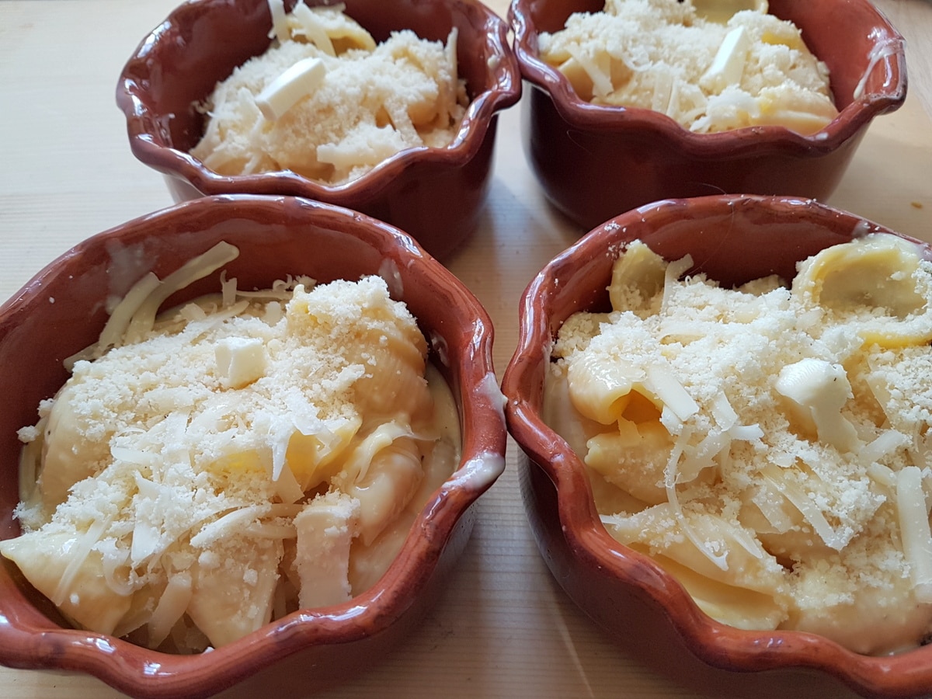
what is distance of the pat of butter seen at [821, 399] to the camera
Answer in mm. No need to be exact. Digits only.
232
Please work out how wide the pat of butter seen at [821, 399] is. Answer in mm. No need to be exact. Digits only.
12
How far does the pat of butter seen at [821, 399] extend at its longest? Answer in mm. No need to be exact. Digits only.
21
